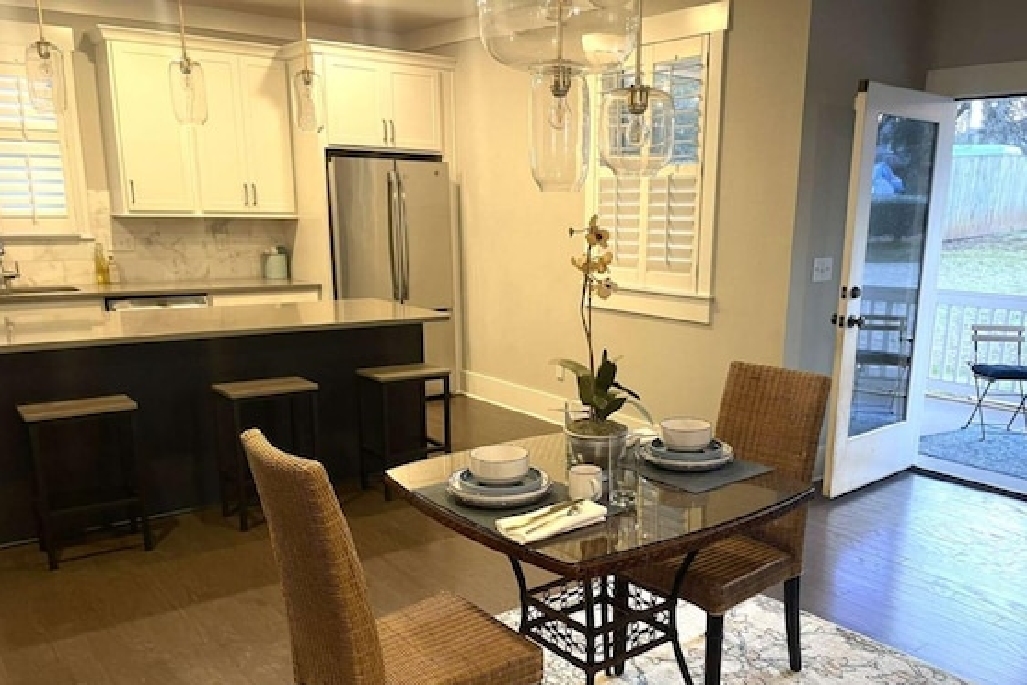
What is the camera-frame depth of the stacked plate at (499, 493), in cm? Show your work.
Edge pixels: (446, 487), (552, 486)
Physical size across the view ~ 26.5 cm
Size in pixels = sqrt((552 - 446)**2 + (487 - 486)**2) = 106 px
Focal length ~ 860 px
Depth = focal length * physical size / size in pixels = 860 * 26.5 / 106 = 215.0 cm
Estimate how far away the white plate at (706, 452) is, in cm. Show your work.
Edge pixels: (651, 448), (732, 450)
Physical size across the view ~ 23.4 cm
Size in pixels = sqrt((732 - 651)**2 + (450 - 448)**2) = 81 px
Depth = focal length * physical size / size in pixels = 860 * 23.4 / 81 = 248.4 cm
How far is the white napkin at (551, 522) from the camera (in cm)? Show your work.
Edge pixels: (501, 534), (605, 506)
Physical size across the view ~ 24.9 cm
Size in pixels = sqrt((605 - 501)**2 + (534 - 506)**2) = 108 px
Depth = focal length * physical size / size in pixels = 860 * 24.9 / 108 = 198.3 cm
